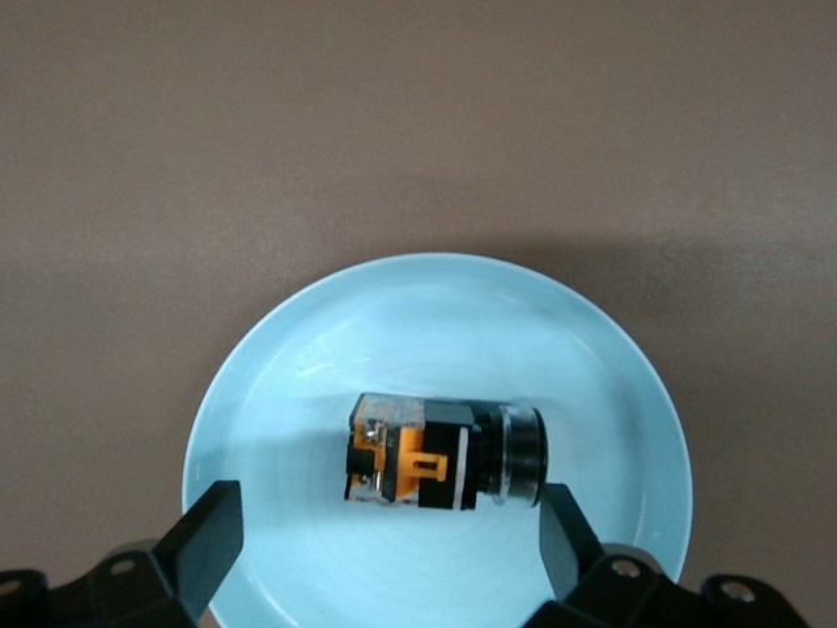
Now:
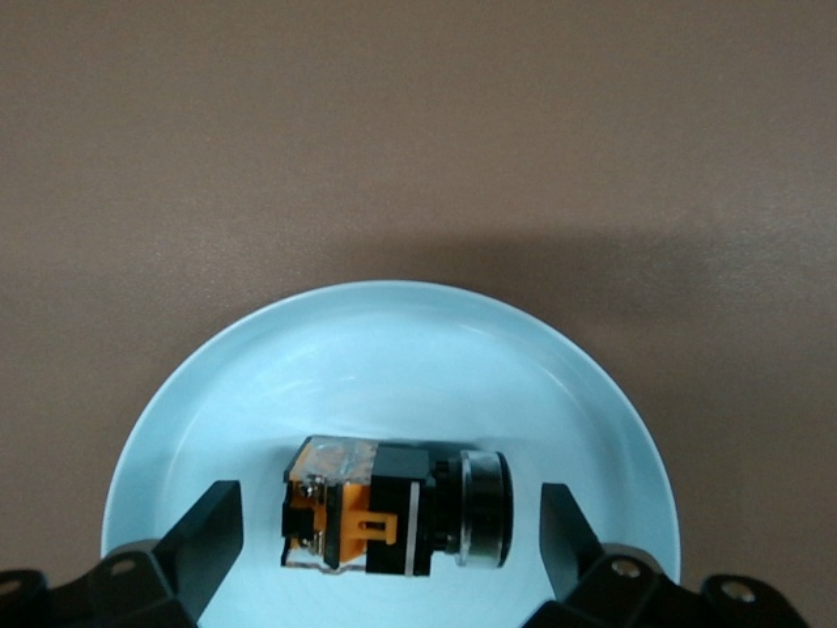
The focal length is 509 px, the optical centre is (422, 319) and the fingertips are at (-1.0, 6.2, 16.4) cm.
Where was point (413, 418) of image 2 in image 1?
[457, 378]
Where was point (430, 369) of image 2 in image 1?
[473, 335]
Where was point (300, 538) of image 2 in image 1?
[360, 476]
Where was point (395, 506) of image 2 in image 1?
[445, 448]
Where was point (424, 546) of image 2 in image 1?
[471, 483]
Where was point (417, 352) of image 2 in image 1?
[461, 320]
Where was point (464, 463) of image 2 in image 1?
[504, 416]
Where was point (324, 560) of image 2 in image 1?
[383, 495]
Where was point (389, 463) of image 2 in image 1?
[438, 413]
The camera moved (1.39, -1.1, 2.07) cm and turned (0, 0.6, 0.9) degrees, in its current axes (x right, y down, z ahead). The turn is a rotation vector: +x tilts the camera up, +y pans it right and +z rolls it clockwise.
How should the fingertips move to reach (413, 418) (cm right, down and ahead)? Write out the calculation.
Same point in image 1: (457, 378)
Lens distortion: small
With the camera's turn undone = (457, 378) rotated by (0, -0.6, -0.9) degrees = (453, 377)
Disparity in y = 377 - 418 = -41 px
Pixels from centre = 377 - 319 = 58 px
Depth = (focal length * move down - pixels from centre * move ahead) / disparity = (509 * (-1.1) - 58 * 2.07) / (-41) = (-559.9 - 120.06) / (-41) = -679.96 / (-41) = 16.6 cm
Right of the camera = (x - centre x) * depth / focal length = (413 - 422) * 16.6 / 509 = -0.3 cm
Down from the camera = (y - centre y) * depth / focal length = (418 - 319) * 16.6 / 509 = 3.2 cm
From the fingertips = (right, down, depth) - fingertips = (-0.3, 3.2, 16.6) - (-1.0, 6.2, 16.4) = (0.7, -3.0, 0.2) cm
Between the fingers? no
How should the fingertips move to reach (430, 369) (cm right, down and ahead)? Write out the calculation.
Same point in image 1: (473, 335)
Lens distortion: small
With the camera's turn undone = (473, 335) rotated by (0, -0.6, -0.9) degrees = (468, 334)
Disparity in x = 468 - 430 = 38 px
Pixels from centre = 468 - 422 = 46 px
Depth = (focal length * move right - pixels from centre * move ahead) / disparity = (509 * 1.39 - 46 * 2.07) / 38 = (707.51 - 95.22) / 38 = 612.29 / 38 = 16.1 cm
Right of the camera = (x - centre x) * depth / focal length = (430 - 422) * 16.1 / 509 = 0.3 cm
Down from the camera = (y - centre y) * depth / focal length = (369 - 319) * 16.1 / 509 = 1.6 cm
From the fingertips = (right, down, depth) - fingertips = (0.3, 1.6, 16.1) - (-1.0, 6.2, 16.4) = (1.3, -4.6, -0.3) cm
Between the fingers? no
